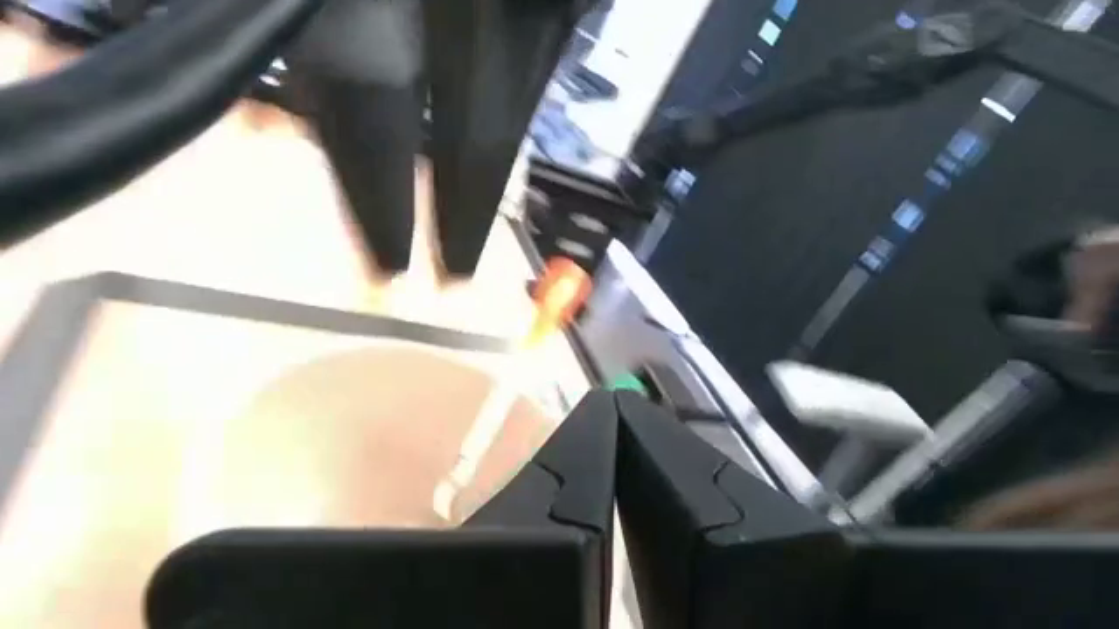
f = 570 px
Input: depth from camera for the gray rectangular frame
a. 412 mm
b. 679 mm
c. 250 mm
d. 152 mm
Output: c
